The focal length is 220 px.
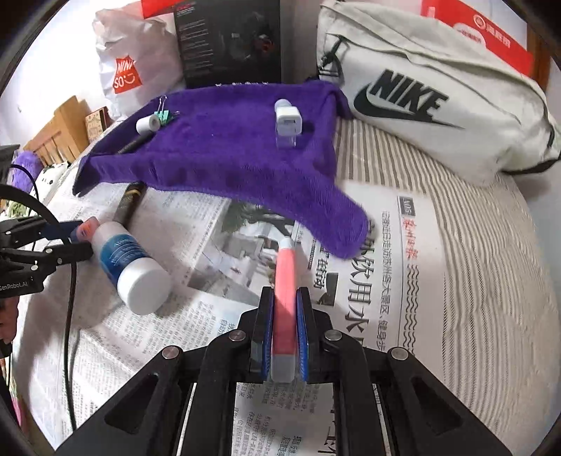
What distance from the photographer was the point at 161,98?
0.298m

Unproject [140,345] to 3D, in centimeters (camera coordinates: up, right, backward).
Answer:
(-7.0, -9.4, -10.4)

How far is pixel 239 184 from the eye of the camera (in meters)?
0.159

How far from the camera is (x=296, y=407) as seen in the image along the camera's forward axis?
85 millimetres

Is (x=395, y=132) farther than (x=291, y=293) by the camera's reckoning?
Yes

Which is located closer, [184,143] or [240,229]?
[240,229]

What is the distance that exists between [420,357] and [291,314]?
0.087 metres

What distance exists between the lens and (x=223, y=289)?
0.429 feet

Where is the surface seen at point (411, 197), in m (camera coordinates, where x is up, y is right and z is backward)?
(0.035, 0.108, -0.160)

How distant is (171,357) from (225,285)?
0.237 ft

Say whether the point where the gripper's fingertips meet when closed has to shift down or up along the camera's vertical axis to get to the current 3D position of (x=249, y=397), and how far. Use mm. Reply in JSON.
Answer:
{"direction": "down", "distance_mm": 46}

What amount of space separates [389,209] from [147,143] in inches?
12.47

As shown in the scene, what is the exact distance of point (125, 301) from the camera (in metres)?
0.098

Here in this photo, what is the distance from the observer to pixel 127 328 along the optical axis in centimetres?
11.0

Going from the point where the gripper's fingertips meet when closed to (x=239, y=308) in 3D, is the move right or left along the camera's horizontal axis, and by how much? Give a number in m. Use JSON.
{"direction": "left", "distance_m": 0.029}

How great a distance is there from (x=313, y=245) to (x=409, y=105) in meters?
0.204

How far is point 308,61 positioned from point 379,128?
0.805 feet

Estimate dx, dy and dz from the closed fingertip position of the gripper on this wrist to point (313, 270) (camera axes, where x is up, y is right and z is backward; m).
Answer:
(0.016, 0.018, -0.008)

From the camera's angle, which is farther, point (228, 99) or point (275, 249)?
point (228, 99)

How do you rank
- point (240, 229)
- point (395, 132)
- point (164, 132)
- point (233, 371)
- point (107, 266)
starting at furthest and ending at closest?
1. point (164, 132)
2. point (395, 132)
3. point (240, 229)
4. point (107, 266)
5. point (233, 371)

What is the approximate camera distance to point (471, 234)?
0.150m

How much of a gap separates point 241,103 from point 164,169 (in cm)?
19.3

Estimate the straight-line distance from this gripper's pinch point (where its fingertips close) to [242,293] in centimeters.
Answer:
2.8

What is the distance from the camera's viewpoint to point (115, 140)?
0.782ft

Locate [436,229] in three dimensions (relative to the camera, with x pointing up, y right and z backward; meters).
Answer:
(0.007, 0.120, -0.141)

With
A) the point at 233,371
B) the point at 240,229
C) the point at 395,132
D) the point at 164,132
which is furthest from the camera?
the point at 164,132

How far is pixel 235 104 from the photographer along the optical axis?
285 mm
